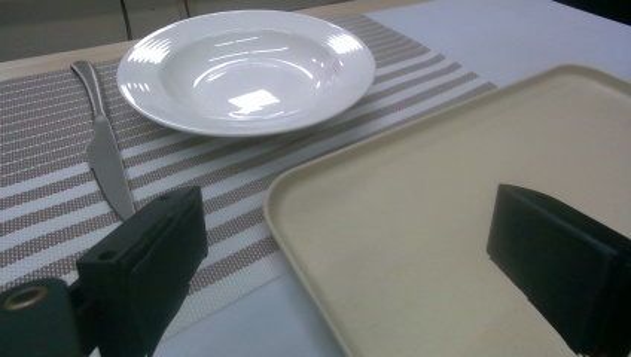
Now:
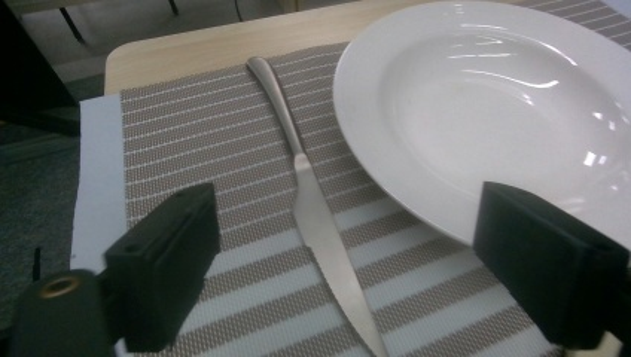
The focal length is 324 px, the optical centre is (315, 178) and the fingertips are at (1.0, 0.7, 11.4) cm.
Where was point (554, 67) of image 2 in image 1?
[283, 40]
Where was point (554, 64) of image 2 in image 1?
[282, 38]
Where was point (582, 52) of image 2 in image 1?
[294, 26]
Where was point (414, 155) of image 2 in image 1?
[194, 103]
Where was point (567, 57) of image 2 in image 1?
[285, 31]
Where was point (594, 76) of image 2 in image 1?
[304, 35]
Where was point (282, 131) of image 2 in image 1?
[91, 104]
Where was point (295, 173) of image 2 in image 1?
[94, 128]
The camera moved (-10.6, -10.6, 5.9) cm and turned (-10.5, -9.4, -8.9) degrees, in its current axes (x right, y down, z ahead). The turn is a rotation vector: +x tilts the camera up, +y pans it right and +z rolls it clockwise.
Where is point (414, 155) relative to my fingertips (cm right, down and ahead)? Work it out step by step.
Match in image 1: (194, 103)
Lens distortion: small
Corrected for the turn = (194, 103) rotated by (10.5, 9.4, 8.9) degrees = (263, 27)
Parallax in x = 263 − 414 = -151 px
Pixels from centre = 263 − 315 = -52 px
Depth = (focal length × move right − pixels from centre × move ahead) / parallax = (324 × (-10.6) − (-52) × 5.9) / (-151) = (-3434.4 − (-306.8)) / (-151) = -3127.6 / (-151) = 20.7 cm
Right of the camera = (x − centre x) × depth / focal length = (414 − 315) × 20.7 / 324 = 6.3 cm
Down from the camera = (y − centre y) × depth / focal length = (155 − 178) × 20.7 / 324 = -1.5 cm
From the fingertips = (right, down, depth) − fingertips = (6.3, -1.5, 20.7) − (1.0, 0.7, 11.4) = (5.3, -2.2, 9.3) cm
Between the fingers? no
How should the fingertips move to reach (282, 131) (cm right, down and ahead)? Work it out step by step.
Match in image 1: (91, 104)
Lens distortion: small
Corrected for the turn = (91, 104) rotated by (10.5, 9.4, 8.9) degrees = (168, 18)
Parallax in x = 168 − 282 = -114 px
Pixels from centre = 168 − 315 = -147 px
Depth = (focal length × move right − pixels from centre × move ahead) / parallax = (324 × (-10.6) − (-147) × 5.9) / (-114) = (-3434.4 − (-867.3)) / (-114) = -2567.1 / (-114) = 22.5 cm
Right of the camera = (x − centre x) × depth / focal length = (282 − 315) × 22.5 / 324 = -2.3 cm
Down from the camera = (y − centre y) × depth / focal length = (131 − 178) × 22.5 / 324 = -3.3 cm
From the fingertips = (right, down, depth) − fingertips = (-2.3, -3.3, 22.5) − (1.0, 0.7, 11.4) = (-3.3, -4.0, 11.1) cm
Between the fingers? no
